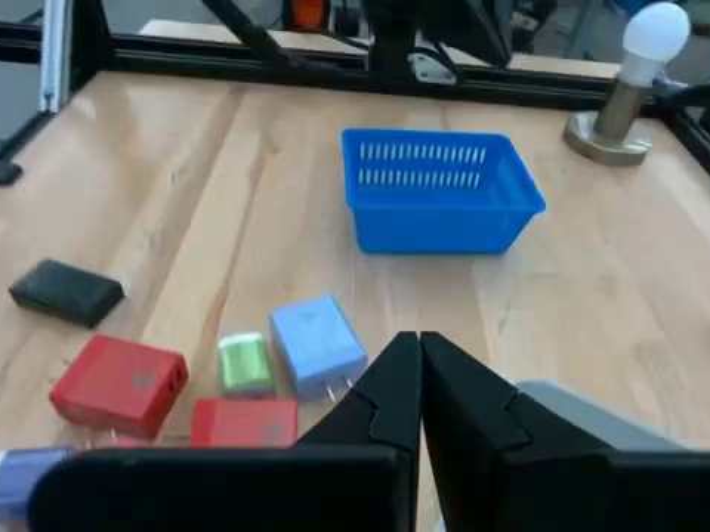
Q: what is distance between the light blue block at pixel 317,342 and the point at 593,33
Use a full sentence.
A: Going straight from the light blue block at pixel 317,342 to the point at 593,33 covers 3.297 m.
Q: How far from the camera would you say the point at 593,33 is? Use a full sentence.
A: The distance from the camera to the point at 593,33 is 2.852 m.
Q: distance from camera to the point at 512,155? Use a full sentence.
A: The camera is separated from the point at 512,155 by 0.410 m.
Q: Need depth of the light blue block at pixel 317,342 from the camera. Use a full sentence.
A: From where the picture was taken, the light blue block at pixel 317,342 is about 0.290 m away.
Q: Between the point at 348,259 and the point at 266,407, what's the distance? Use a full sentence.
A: Taking depth into account, the point at 348,259 and the point at 266,407 are 0.157 m apart.
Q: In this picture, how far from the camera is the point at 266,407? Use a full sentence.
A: The z-distance from the camera to the point at 266,407 is 0.257 m.
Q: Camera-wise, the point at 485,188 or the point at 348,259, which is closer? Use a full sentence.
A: Between the point at 485,188 and the point at 348,259, the lens is nearest to the point at 348,259.
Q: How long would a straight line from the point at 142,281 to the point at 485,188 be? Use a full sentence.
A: Between the point at 142,281 and the point at 485,188, the distance is 0.305 m.
